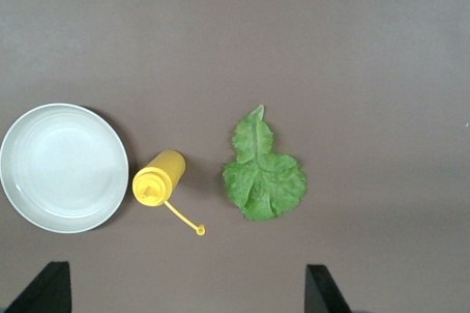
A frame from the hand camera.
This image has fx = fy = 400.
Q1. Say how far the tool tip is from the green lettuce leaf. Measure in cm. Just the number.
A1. 43.4

